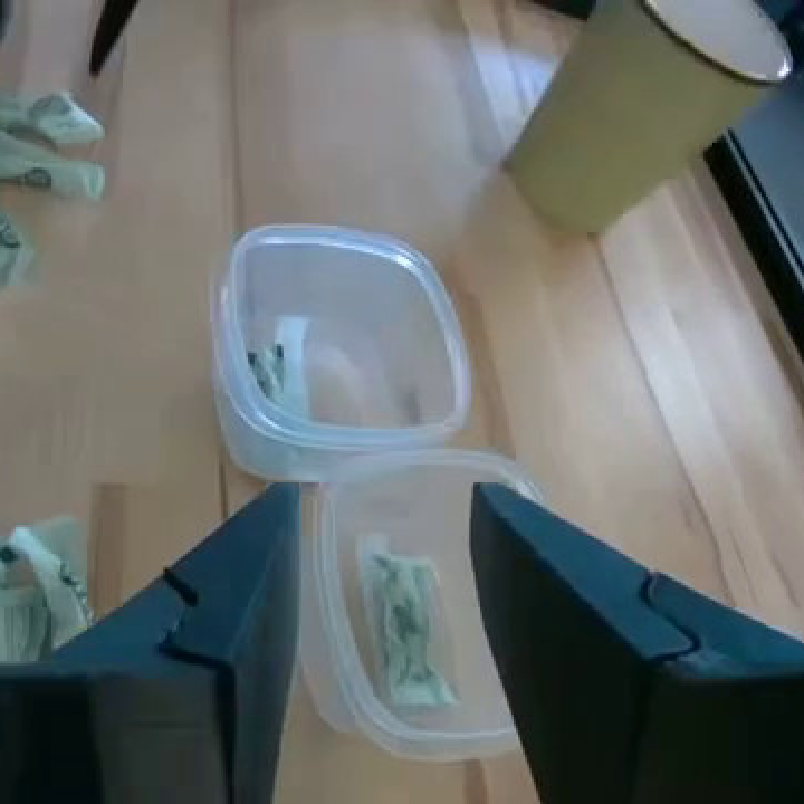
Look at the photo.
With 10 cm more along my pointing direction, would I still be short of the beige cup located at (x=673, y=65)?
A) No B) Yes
B
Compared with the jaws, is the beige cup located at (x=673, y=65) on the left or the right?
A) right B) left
A
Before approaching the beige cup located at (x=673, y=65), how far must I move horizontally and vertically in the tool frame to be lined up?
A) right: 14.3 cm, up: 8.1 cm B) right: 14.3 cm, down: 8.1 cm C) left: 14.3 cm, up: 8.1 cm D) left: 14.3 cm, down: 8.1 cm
A
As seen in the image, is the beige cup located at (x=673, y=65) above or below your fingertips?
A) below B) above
B
